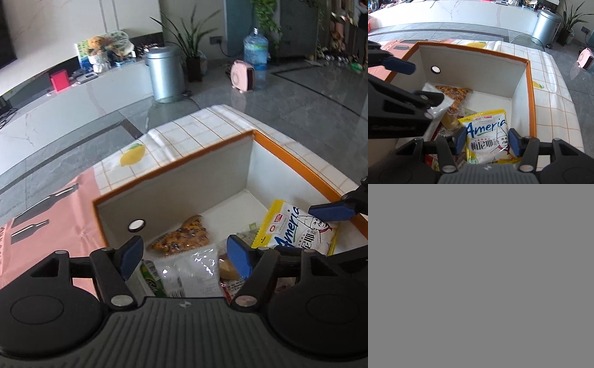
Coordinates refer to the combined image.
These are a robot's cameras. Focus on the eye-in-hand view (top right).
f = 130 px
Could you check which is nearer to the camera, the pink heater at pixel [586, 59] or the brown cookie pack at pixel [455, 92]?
The nearer one is the brown cookie pack.
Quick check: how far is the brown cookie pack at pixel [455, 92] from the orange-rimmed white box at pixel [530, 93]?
My estimate is 0.153 metres.
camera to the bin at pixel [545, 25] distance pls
Estimated at 1.153 metres.
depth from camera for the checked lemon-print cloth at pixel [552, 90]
It's 0.332 metres away.
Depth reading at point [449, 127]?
It's roughly 0.217 metres from the lens.
